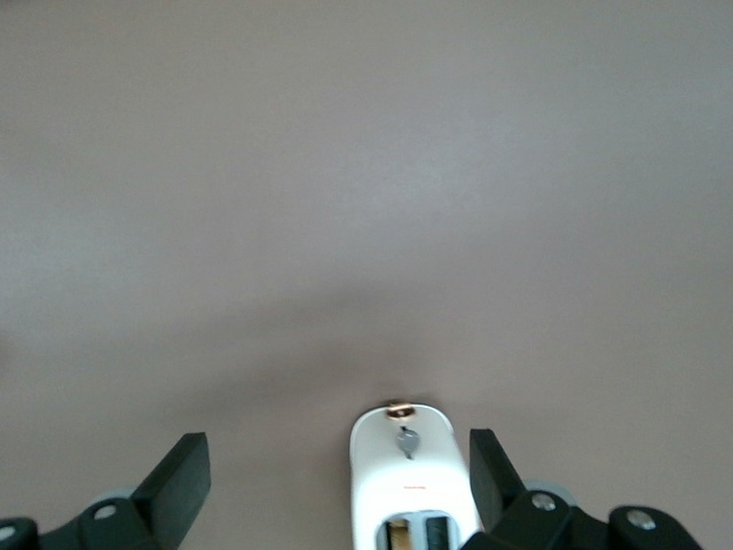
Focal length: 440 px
From where the picture was taken, the toaster at <409, 477> is about 0.461 metres away.
The depth of the spot at pixel <150, 296> is 0.591 metres.
Relative to the camera, the spot at pixel <123, 477> sits at a depth of 0.618 metres.
As the crow flies, the toaster at <409, 477> to the spot at pixel <306, 512> is 0.245 metres.
From the lens, the spot at pixel <660, 81> is about 0.562 metres away.
The depth at the spot at pixel <536, 125> is 0.568 metres.
The distance from the camera to the spot at pixel <373, 138> is 0.569 metres.
The depth at the spot at pixel <306, 512> is 0.626 metres.
